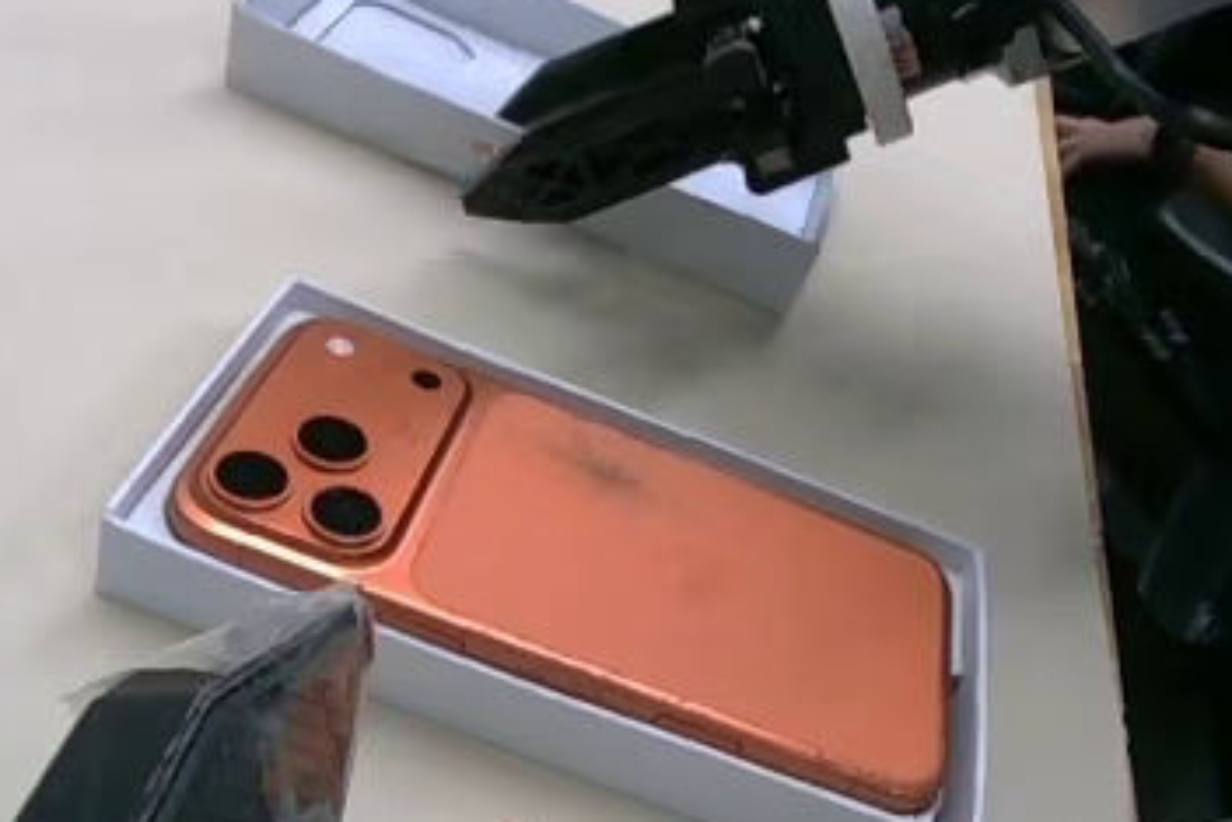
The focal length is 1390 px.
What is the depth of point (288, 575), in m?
0.25
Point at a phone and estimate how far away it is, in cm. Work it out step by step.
Location: (516, 533)
Edge pixels: (224, 415), (946, 701)
Span in pixels = √((946 − 224)² + (701 − 415)²) = 777 px
True span ≈ 15.4 cm
Distance from the camera = focal length × true span / span in pixels = 1390 × 15.4 / 777 = 27.5 cm
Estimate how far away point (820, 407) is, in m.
0.35
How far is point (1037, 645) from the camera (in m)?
0.32
